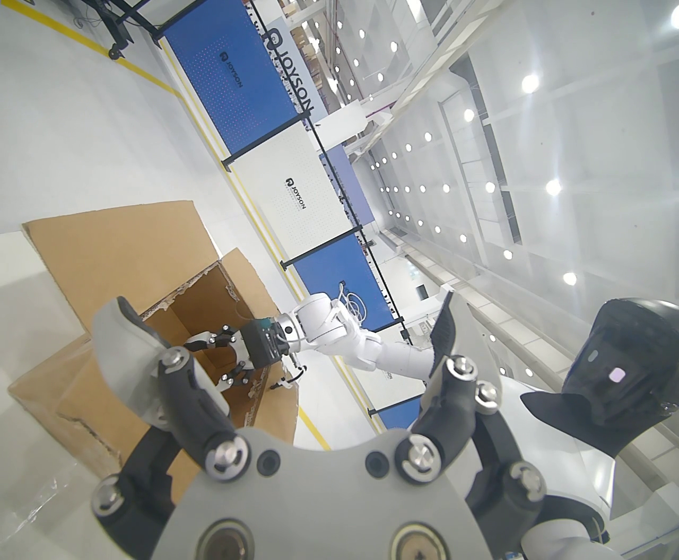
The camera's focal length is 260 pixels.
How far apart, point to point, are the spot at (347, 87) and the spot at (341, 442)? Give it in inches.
distance from the spot at (347, 87) to the spot at (341, 442) is roughly 352.8 in

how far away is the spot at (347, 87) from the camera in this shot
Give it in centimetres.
Relative to the camera, the spot at (347, 87) sits at a depth of 739.5 cm.

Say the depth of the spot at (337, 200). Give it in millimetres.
The spot at (337, 200) sits 3006 mm from the camera.

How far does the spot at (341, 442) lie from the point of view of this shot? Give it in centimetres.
The spot at (341, 442) has a depth from the camera of 288.1 cm.

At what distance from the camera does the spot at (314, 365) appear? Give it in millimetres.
The range from the camera to the spot at (314, 365) is 3095 mm.

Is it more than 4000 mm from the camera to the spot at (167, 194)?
no

